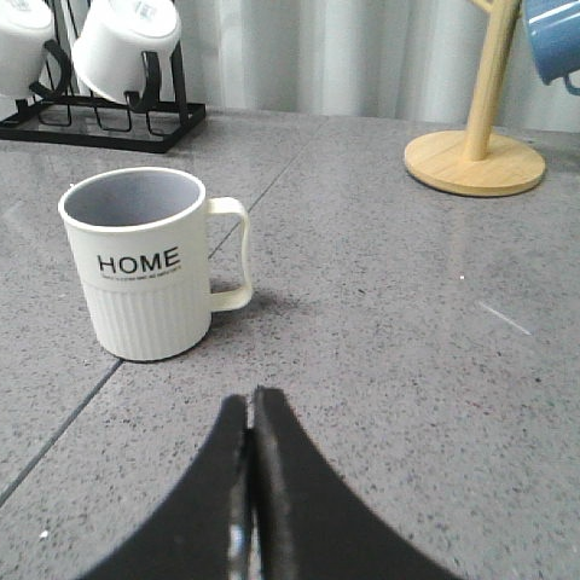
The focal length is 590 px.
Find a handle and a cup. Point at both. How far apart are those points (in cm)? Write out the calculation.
Handle: pixel (236, 299), depth ≈ 39.1 cm
Cup: pixel (172, 302), depth ≈ 34.2 cm
Offset in the image plane ≈ 3.6 cm
Depth offset = 39.1 - 34.2 = 4.9 cm
Total distance = √(offset in the image plane² + depth offset²) = √(3.6² + 4.9²) = 6.1 cm
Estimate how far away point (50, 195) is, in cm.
56.9
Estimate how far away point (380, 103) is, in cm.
72.8
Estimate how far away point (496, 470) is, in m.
0.29
